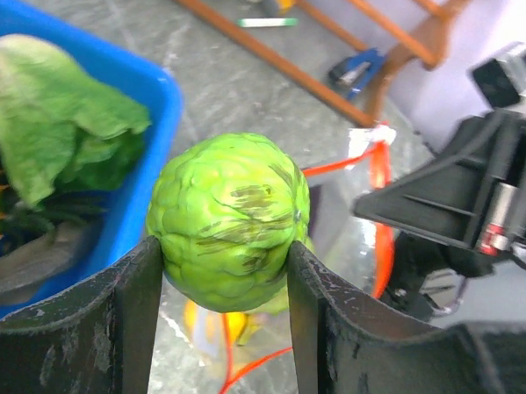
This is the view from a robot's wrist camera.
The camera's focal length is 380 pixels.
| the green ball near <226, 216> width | 6.2 centimeters |
